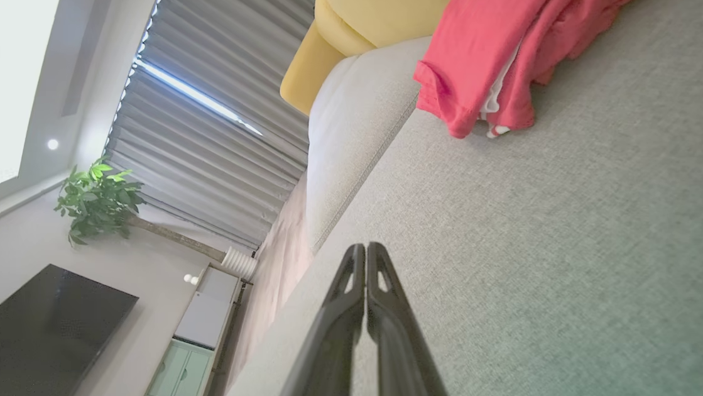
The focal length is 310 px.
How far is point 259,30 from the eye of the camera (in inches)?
131.13

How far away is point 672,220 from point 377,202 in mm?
252

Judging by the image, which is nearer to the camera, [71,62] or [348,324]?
[348,324]

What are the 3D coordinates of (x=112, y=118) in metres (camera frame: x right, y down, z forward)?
(-2.580, -0.856, 3.459)

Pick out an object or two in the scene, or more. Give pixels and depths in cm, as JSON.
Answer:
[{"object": "potted plant", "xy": [95, 198], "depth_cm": 284.4}, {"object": "dark screen", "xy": [29, 341], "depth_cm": 190.1}]

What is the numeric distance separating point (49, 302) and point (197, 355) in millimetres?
1164

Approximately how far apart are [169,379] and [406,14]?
2371mm

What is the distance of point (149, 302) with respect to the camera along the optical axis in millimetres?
2714

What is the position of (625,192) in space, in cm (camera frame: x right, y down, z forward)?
(12.2, -0.3, 13.1)

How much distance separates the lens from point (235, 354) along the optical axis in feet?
7.67

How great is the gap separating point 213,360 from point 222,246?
193.6 cm

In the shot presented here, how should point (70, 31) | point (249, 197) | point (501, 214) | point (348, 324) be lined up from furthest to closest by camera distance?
point (249, 197) > point (70, 31) > point (501, 214) > point (348, 324)

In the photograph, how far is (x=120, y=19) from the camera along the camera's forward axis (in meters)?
3.13

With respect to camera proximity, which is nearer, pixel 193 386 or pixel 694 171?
pixel 694 171

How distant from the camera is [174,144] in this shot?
3658 millimetres

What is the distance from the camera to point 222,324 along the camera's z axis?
8.297 ft

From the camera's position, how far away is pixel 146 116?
3.52 m

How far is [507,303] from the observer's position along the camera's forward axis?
5.93 inches
